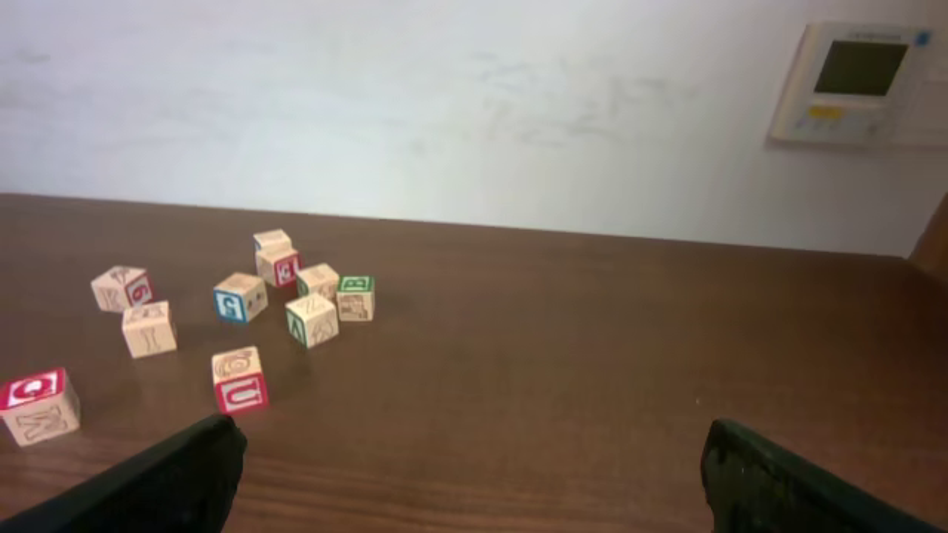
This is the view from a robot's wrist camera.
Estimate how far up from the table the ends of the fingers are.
Roughly 183 millimeters
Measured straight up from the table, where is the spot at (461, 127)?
Roughly 126 millimeters
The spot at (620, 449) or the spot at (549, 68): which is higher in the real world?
The spot at (549, 68)
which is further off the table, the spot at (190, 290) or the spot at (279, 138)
The spot at (279, 138)
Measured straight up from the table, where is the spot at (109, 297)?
Roughly 16 millimeters
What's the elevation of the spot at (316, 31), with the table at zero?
Roughly 222 millimeters
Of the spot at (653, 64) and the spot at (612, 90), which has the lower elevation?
The spot at (612, 90)
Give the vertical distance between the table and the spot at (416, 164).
Roughly 77 millimeters
